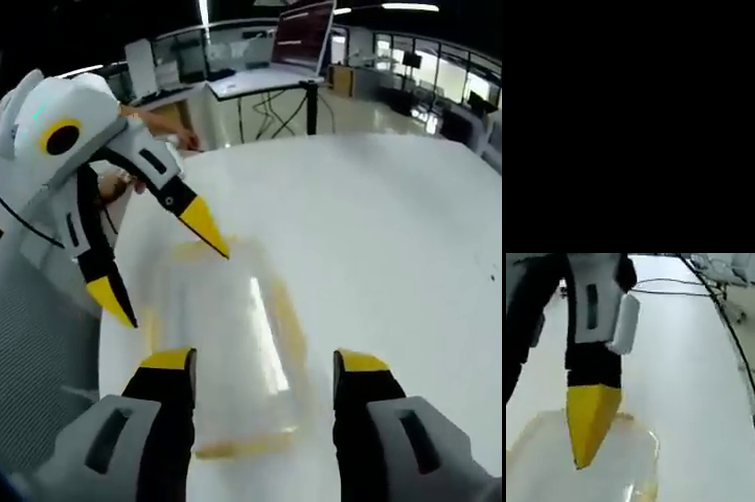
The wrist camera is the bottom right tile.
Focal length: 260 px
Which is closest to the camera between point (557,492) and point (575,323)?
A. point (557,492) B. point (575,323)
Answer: B
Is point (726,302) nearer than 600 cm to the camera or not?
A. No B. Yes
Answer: B
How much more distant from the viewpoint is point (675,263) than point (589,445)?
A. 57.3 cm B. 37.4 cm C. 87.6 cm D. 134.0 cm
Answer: D
